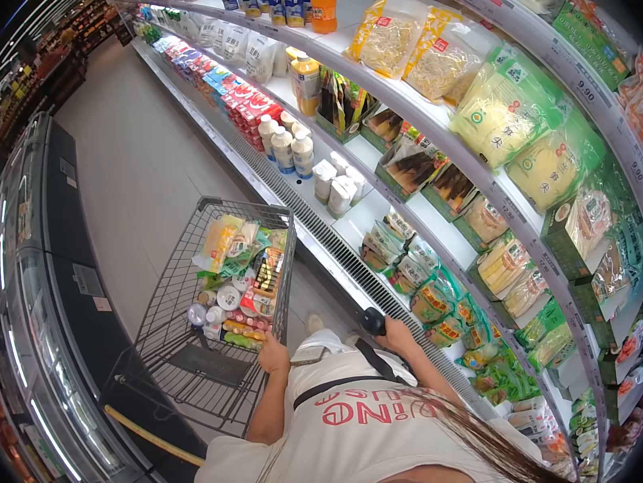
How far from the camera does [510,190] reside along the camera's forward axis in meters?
0.345

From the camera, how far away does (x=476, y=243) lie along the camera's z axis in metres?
0.634

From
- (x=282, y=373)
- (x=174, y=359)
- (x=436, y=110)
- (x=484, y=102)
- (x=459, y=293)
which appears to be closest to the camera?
(x=484, y=102)

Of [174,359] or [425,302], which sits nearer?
[174,359]

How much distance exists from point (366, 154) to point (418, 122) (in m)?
0.331

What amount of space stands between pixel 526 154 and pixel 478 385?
40.72 inches

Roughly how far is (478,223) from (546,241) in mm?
307

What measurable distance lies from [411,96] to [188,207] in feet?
5.587

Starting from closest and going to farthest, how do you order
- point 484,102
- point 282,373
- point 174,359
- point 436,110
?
point 484,102 → point 436,110 → point 282,373 → point 174,359

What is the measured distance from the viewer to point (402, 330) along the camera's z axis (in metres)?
0.544

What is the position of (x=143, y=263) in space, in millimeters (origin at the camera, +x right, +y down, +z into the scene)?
(-1317, 161, 1480)

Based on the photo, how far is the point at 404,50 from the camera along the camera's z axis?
0.368 m

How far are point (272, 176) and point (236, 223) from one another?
35.0 cm

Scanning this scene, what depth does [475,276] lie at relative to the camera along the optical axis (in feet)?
2.014

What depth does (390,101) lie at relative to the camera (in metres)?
0.436

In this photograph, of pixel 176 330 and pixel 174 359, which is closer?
pixel 174 359

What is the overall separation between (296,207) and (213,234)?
40.5 cm

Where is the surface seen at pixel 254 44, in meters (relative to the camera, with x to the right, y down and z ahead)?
(-0.270, -0.798, 0.738)

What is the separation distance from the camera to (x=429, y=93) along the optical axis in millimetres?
384

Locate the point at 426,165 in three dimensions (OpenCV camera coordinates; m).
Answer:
(0.260, -0.187, 0.552)

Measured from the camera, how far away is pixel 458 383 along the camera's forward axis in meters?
0.876

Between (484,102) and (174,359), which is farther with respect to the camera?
(174,359)

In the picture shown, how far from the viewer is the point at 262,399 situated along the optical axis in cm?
49.1
